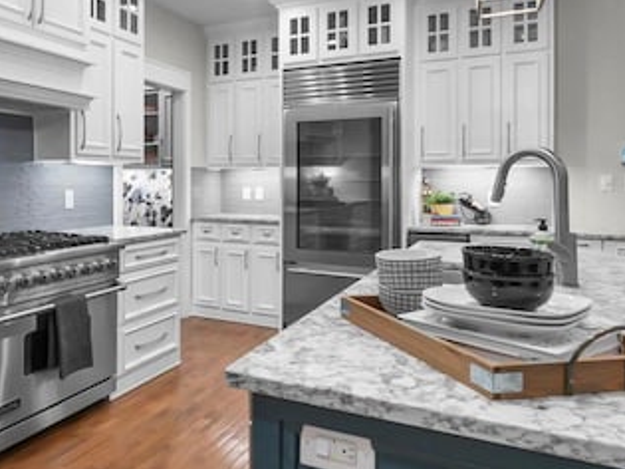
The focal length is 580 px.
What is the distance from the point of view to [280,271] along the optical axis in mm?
4835

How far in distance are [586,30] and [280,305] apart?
3.06 meters

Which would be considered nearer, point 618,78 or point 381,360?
point 381,360

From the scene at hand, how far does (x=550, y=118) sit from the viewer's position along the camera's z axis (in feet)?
14.8

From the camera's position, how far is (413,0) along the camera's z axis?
15.3ft

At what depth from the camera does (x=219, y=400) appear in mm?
3351

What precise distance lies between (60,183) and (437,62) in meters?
3.03

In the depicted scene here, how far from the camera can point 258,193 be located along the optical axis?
5.46m

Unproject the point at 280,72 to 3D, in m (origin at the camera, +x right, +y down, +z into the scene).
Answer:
(-0.28, -1.35, 4.76)

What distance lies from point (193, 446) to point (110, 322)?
811 millimetres

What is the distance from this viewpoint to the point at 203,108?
531cm

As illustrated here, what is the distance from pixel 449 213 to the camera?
4.62 meters

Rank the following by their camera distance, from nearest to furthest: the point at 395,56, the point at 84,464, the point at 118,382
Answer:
the point at 84,464 → the point at 118,382 → the point at 395,56

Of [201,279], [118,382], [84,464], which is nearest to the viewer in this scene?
[84,464]

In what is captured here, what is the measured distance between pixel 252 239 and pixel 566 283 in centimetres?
339

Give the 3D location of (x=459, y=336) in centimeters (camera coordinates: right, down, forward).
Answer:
(24, 17, 110)

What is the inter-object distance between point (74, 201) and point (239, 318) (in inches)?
76.7

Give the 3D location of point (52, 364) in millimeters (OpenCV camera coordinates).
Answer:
(-1245, 623, 2664)

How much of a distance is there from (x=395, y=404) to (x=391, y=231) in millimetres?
3546

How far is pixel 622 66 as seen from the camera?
447 cm

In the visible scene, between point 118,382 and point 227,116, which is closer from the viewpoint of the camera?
point 118,382

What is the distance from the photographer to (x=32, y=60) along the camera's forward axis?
2.67 m

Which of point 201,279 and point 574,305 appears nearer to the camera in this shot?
point 574,305
